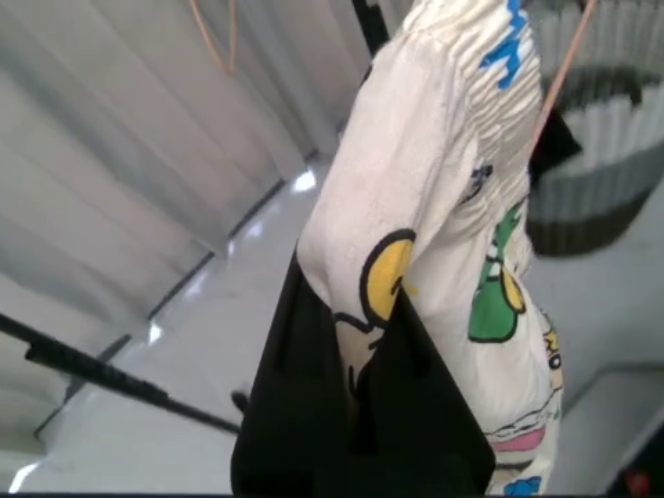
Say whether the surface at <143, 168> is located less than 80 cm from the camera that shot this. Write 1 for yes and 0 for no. 0
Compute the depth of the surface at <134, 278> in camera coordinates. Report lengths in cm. 147.6 cm.
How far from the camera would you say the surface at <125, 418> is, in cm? 137.8 cm.
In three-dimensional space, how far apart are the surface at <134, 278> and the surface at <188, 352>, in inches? 12.4 in.
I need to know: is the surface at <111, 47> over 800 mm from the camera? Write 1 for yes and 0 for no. 1
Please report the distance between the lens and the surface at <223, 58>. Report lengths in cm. 128.7 cm.
